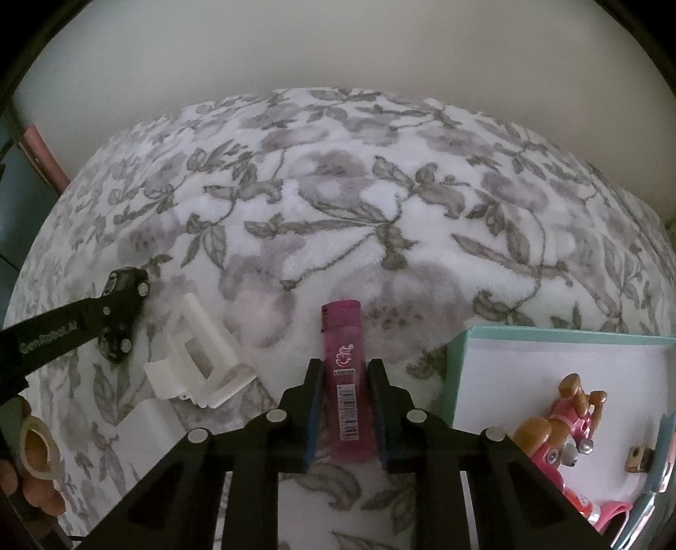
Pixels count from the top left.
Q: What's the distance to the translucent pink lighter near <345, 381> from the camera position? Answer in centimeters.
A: Roughly 11.6 centimeters.
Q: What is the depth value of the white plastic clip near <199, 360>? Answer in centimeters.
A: 13.2 centimeters.
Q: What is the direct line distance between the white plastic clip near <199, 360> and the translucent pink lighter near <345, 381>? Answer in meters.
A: 0.086 meters or so.
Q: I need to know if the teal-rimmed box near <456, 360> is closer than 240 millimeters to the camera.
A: Yes.
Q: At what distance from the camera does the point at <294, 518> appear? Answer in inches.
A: Depth: 3.8 inches.
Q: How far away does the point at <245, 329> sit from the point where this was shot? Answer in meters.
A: About 0.138 meters from the camera.
